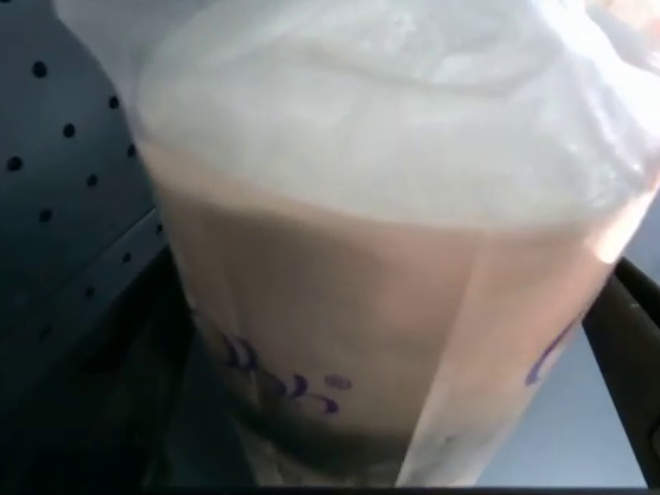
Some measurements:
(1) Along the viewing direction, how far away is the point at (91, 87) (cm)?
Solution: 20.0 cm
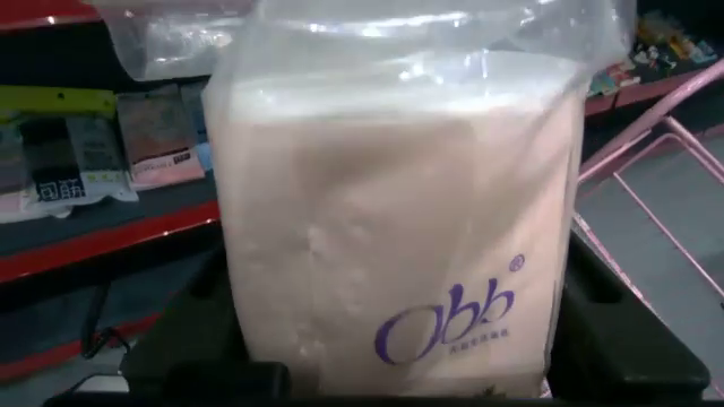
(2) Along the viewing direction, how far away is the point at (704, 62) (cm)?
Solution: 103.3 cm
